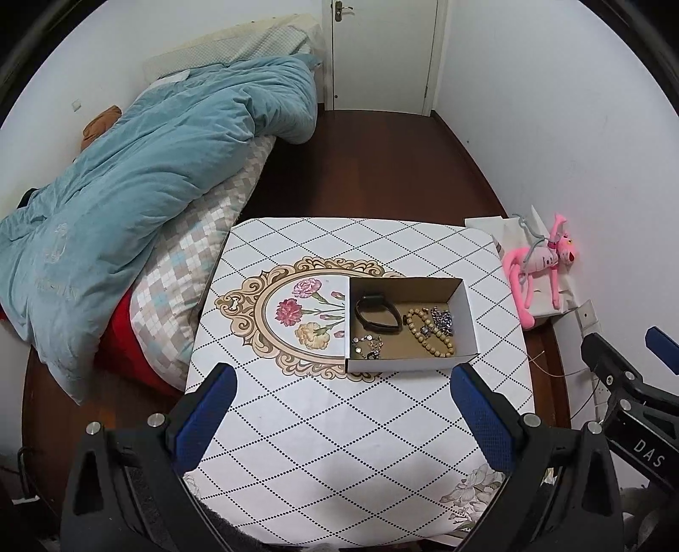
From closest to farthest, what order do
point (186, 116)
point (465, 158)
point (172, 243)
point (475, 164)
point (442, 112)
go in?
point (172, 243) < point (186, 116) < point (475, 164) < point (465, 158) < point (442, 112)

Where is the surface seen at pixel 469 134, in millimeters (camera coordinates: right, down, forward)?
(826, -994, 1320)

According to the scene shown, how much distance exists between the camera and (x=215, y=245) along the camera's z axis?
0.487 meters

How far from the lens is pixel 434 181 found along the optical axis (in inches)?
51.83

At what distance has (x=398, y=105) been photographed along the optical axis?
1.807 meters

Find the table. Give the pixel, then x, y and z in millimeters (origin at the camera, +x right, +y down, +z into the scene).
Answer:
[340, 425], at (-3, 185, 320)

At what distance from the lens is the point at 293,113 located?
76.5 centimetres

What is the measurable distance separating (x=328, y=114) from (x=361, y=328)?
2.081m

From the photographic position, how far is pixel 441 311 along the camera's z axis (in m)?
0.405

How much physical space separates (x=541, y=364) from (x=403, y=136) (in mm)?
1642

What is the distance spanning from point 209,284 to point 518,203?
124.0 cm

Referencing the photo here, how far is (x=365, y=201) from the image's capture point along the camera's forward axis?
1203mm

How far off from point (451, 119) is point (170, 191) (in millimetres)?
1956

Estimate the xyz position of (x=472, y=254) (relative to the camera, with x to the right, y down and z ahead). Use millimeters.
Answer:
(261, -69, 474)

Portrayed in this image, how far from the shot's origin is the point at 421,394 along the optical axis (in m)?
0.341

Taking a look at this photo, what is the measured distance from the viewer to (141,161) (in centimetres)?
35.8

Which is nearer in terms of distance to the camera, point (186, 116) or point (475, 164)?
point (186, 116)

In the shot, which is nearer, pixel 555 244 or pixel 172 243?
pixel 172 243
